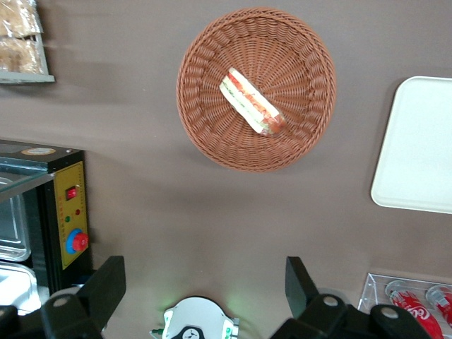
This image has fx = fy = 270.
Which side of the frame, left or right, would you cut away to lose the yellow panel at (67, 226) while keeping the sandwich at (251, 103)? Return JSON. -> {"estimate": "left"}
From the camera's viewpoint, on which side of the yellow panel at (67, 226) is the sandwich at (251, 103) not located: left or right? Return JSON. -> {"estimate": "left"}
